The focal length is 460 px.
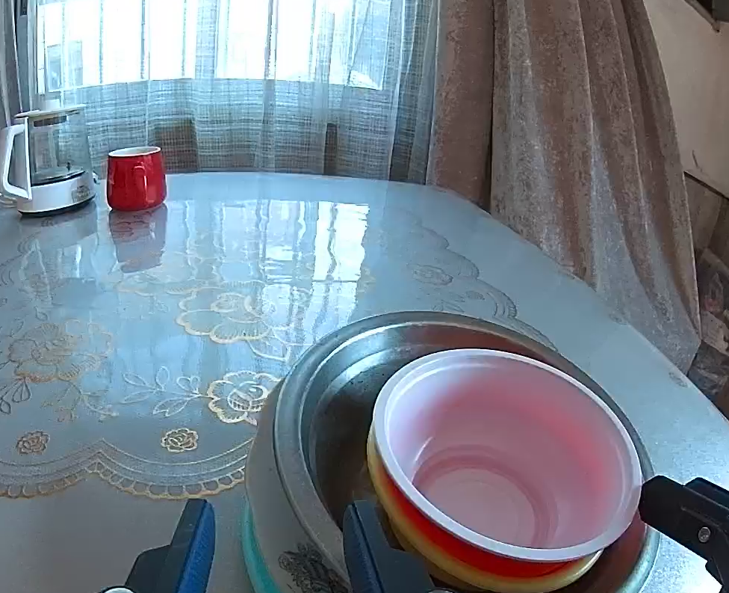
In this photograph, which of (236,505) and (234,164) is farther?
(234,164)

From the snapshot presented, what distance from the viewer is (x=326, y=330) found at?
0.378 meters

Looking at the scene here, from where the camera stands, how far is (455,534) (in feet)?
0.411

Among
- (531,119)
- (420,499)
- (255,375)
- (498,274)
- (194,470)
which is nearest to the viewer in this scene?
(420,499)

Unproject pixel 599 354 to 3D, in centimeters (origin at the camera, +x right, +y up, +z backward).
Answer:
(25.0, -4.8, -43.7)

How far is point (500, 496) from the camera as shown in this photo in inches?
8.09

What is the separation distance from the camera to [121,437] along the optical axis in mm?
231

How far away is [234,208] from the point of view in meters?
0.649

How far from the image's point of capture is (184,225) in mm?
565

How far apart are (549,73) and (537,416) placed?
3.291ft

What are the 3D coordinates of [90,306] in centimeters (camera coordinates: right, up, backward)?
(-24.0, -0.1, -35.5)

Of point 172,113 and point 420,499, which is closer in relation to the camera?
point 420,499

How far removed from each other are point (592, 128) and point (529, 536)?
3.436 ft

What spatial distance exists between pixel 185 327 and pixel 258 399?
108mm

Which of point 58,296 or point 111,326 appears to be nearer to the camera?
point 111,326

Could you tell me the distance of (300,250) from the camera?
532 millimetres

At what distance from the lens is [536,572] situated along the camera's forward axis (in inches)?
4.96

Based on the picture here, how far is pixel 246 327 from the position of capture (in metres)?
0.362

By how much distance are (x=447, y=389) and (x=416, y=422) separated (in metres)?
0.022

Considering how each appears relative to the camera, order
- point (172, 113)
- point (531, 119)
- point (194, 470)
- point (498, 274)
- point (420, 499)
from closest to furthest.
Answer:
point (420, 499) < point (194, 470) < point (498, 274) < point (531, 119) < point (172, 113)

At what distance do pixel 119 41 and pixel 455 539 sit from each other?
1283 millimetres

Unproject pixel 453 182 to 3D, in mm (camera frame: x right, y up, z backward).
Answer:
(230, 291, -1123)

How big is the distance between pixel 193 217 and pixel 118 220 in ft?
0.351
